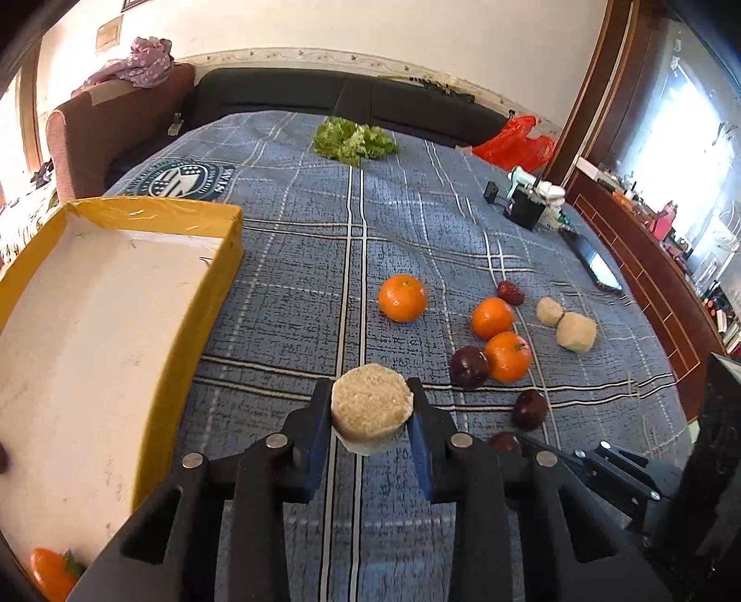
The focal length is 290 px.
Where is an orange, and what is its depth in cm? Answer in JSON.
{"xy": [402, 295], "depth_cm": 19.5}
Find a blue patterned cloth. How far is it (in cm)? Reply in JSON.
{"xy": [325, 228], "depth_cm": 26.0}
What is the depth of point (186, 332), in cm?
12.5
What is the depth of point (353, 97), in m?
1.093
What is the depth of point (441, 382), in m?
0.183
